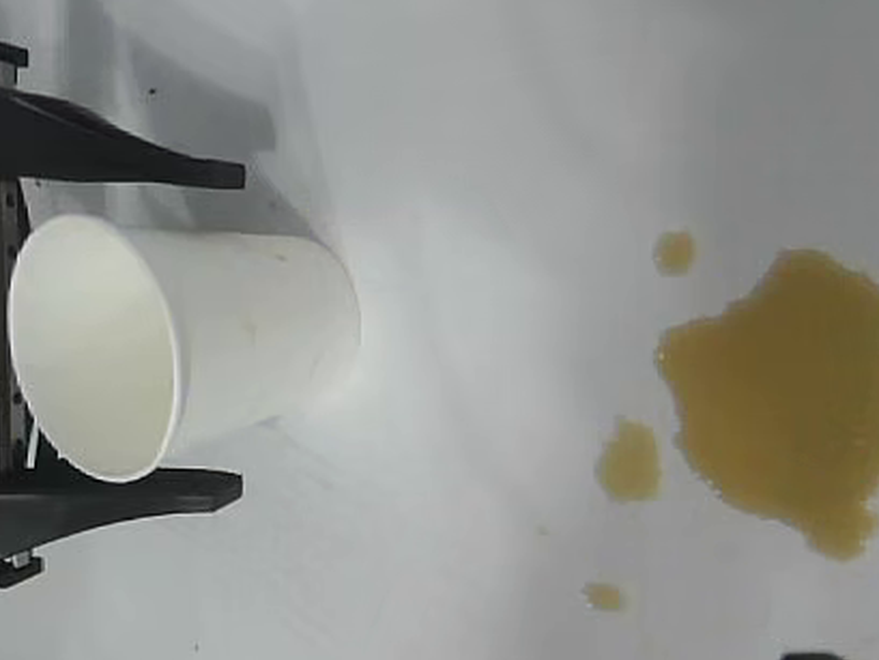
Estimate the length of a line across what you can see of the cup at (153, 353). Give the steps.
Physical size ≈ 9.3 cm
Endpoints: (9, 338), (342, 374)
Size in the image = √((342 − 9)² + (374 − 338)²) = 335 px
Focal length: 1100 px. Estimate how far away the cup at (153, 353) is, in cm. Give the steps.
Distance = focal length × physical size / size in the image = 1100 × 9.3 / 335 = 30.5 cm
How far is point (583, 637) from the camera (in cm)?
28.6
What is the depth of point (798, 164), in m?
0.23
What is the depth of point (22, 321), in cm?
26.8
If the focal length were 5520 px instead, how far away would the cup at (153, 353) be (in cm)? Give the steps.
Distance = focal length × physical size / size in the image = 5520 × 9.3 / 335 = 153.2 cm
